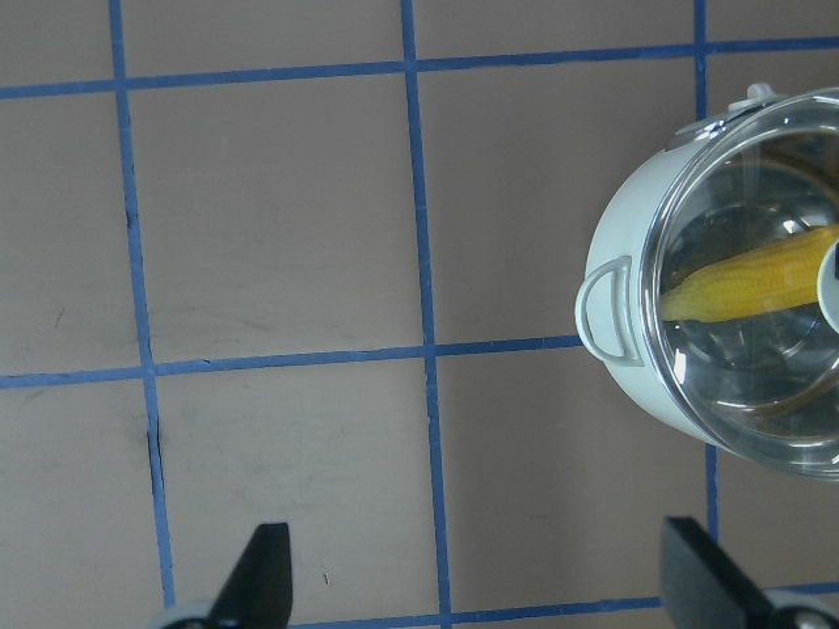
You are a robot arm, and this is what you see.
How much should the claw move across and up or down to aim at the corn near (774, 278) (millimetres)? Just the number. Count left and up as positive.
(-232, 56)
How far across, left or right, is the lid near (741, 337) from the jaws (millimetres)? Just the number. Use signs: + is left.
-234
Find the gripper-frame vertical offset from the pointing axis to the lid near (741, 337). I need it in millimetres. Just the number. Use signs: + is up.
8
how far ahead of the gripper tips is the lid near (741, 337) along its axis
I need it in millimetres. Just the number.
311
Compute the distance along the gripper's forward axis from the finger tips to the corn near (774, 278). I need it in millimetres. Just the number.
268
